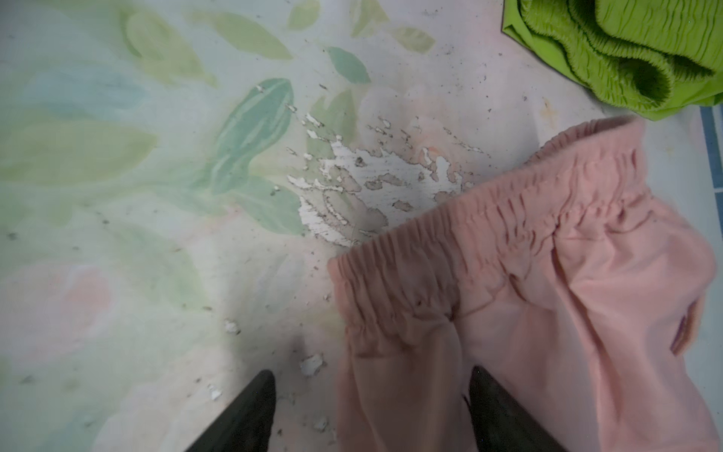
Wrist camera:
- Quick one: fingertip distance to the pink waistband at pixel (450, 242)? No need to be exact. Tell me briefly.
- Close to 7 cm.
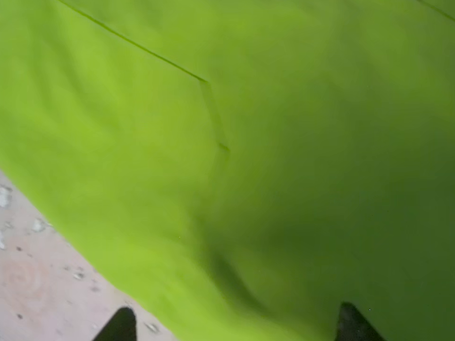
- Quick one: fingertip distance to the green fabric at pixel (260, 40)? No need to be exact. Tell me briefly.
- Close to 9 cm.
